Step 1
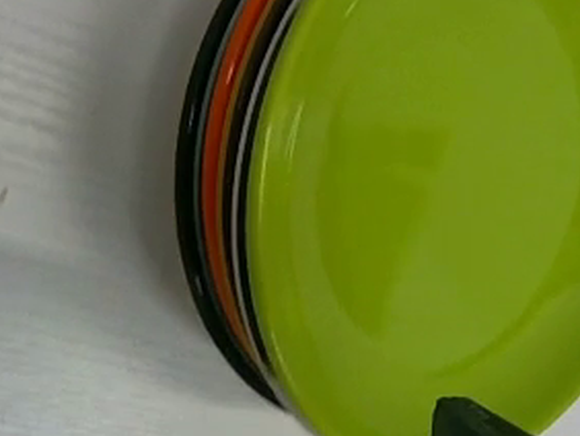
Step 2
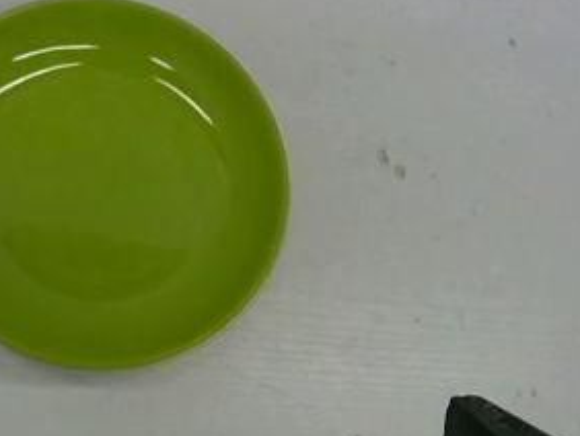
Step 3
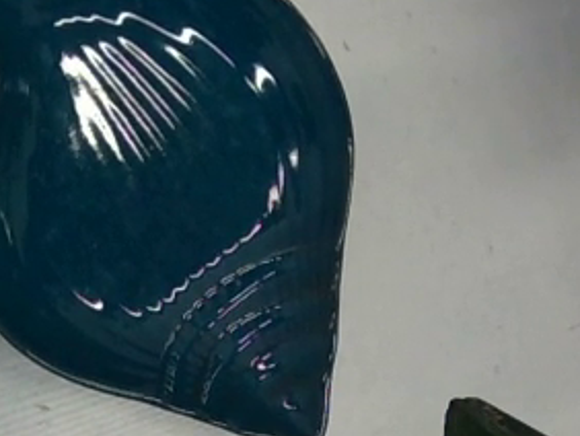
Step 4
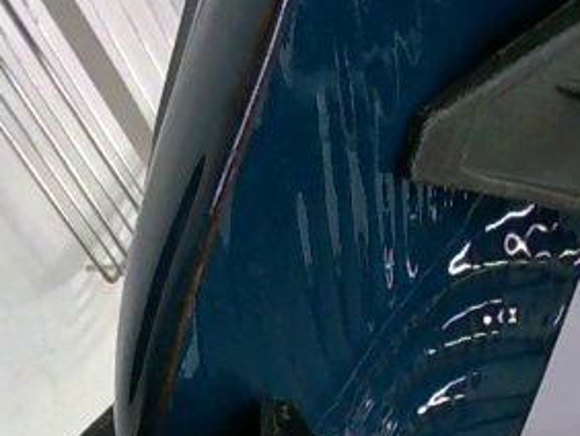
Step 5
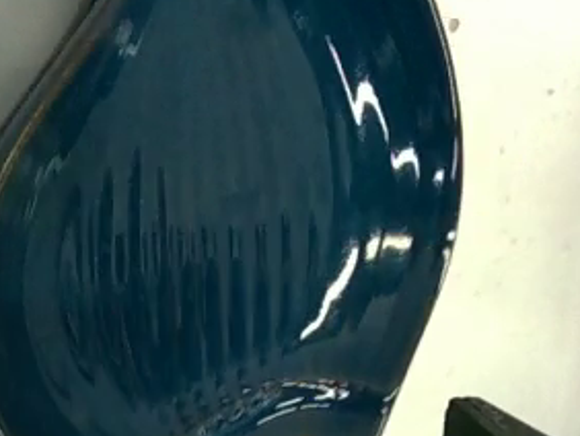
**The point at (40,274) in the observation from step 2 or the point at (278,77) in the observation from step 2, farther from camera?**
The point at (278,77) in the observation from step 2.

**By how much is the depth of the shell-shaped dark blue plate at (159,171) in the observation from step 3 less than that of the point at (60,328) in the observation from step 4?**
6.1 inches.

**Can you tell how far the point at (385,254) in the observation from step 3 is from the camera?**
About 14.9 inches.

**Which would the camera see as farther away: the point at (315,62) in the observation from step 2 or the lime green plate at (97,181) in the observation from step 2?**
The point at (315,62) in the observation from step 2.

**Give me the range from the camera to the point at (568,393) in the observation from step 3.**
About 17.8 inches.

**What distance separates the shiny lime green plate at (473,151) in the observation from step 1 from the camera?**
About 9.1 inches.

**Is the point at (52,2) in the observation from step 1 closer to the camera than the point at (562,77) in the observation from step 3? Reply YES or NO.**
YES.

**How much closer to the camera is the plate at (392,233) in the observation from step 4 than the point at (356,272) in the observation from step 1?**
2.6 inches.

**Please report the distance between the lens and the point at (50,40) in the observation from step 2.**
About 13.7 inches.

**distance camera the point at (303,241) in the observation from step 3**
About 12.4 inches.

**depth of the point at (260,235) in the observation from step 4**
About 5.0 inches.

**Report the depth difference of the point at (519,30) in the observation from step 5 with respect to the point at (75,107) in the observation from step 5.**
About 6.2 inches.

